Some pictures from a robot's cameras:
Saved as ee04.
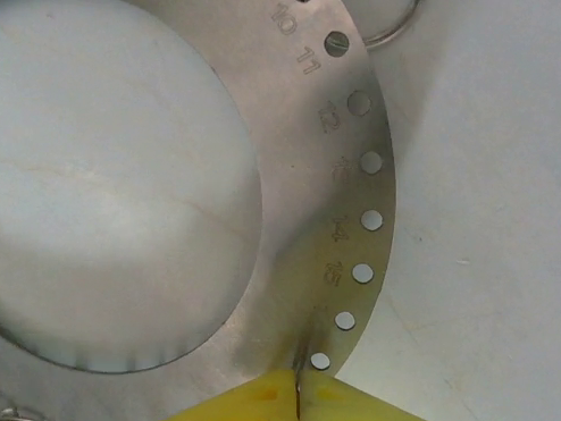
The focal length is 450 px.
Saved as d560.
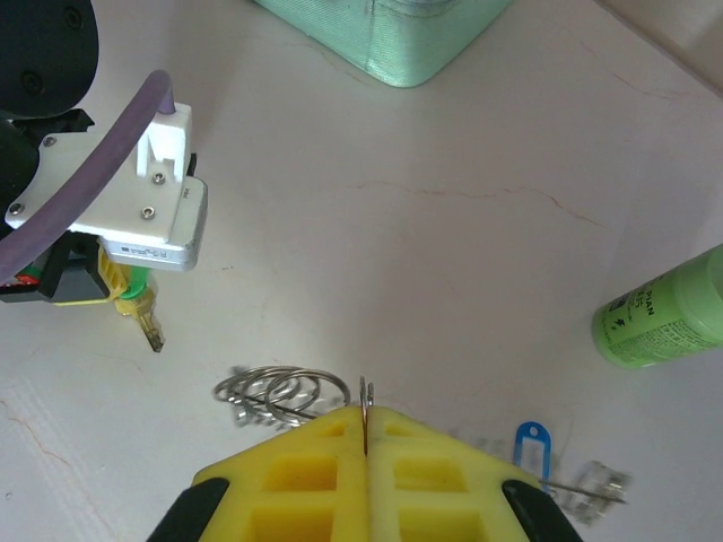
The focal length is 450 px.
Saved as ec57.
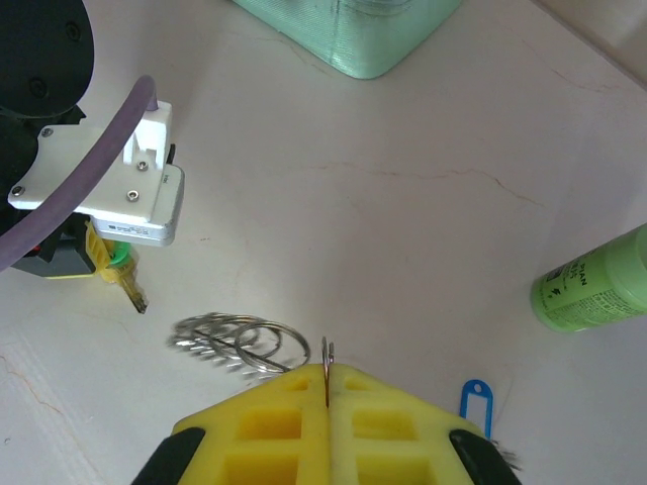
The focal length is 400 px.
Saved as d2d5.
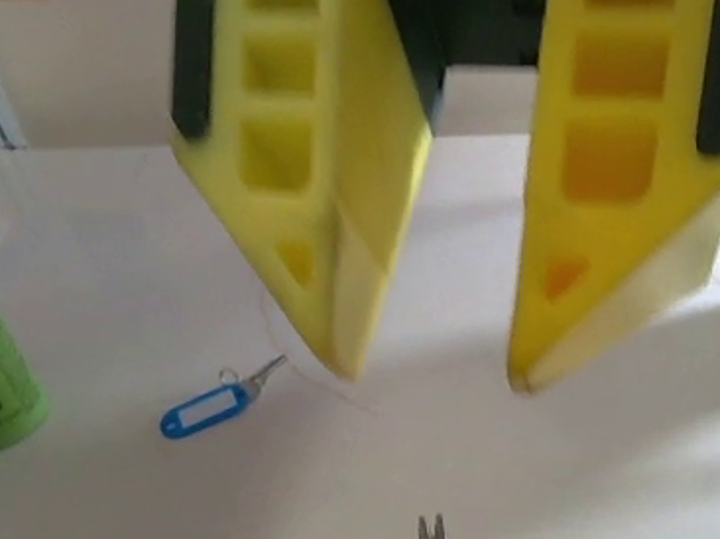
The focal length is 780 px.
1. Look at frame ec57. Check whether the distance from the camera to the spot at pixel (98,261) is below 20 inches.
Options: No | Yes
Yes
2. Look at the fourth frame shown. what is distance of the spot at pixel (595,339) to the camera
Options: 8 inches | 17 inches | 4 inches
4 inches
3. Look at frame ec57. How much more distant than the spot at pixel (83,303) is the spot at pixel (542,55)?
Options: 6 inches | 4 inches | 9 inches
6 inches
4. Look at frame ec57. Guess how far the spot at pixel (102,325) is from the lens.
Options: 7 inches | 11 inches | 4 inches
11 inches
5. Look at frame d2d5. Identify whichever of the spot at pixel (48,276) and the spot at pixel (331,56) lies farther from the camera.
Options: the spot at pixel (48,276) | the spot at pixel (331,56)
the spot at pixel (48,276)
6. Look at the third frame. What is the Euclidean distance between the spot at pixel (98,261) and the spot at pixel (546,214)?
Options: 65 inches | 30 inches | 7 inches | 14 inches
14 inches
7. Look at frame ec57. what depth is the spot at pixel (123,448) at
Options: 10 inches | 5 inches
10 inches
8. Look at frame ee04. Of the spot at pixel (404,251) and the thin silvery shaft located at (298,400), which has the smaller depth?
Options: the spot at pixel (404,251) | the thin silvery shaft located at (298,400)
the thin silvery shaft located at (298,400)
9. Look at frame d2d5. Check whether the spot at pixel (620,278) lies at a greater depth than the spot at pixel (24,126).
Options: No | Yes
No
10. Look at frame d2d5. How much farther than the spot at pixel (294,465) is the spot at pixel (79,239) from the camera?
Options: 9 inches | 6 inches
9 inches
